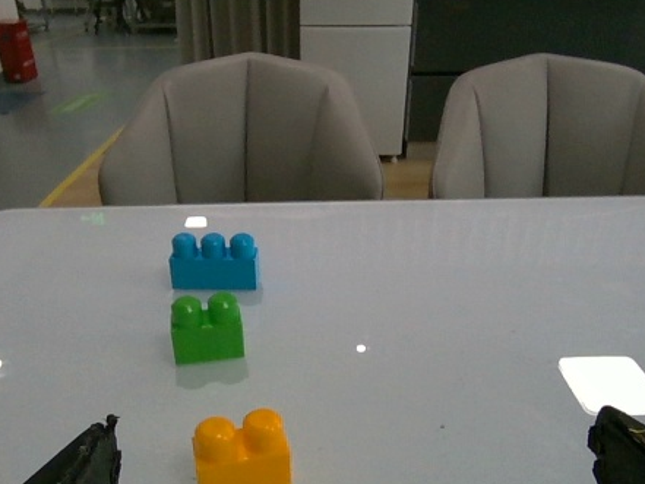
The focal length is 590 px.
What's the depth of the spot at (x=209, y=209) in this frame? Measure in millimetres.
From the lens, the spot at (x=209, y=209) is about 863 millimetres away.

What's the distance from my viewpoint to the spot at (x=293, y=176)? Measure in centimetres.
The depth of the spot at (x=293, y=176) is 105.1 centimetres.

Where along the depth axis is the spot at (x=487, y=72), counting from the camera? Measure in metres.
Relative to the camera, the spot at (x=487, y=72) sits at a depth of 1.102 metres.

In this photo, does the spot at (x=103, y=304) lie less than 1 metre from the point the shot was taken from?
Yes

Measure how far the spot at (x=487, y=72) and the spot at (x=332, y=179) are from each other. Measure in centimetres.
The distance from the spot at (x=487, y=72) to the spot at (x=332, y=179) is 35.9 centimetres.

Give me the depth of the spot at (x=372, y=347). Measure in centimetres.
The spot at (x=372, y=347) lies at roughly 55.5 centimetres from the camera.

